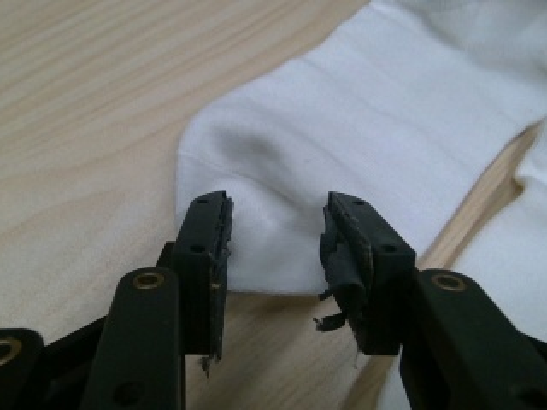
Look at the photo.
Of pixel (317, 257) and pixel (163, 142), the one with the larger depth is pixel (163, 142).
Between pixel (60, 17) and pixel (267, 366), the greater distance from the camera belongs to pixel (60, 17).
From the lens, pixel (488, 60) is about 15.8cm away.
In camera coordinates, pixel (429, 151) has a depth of 13.3cm.
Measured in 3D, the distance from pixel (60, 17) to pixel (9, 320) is 12.0cm.
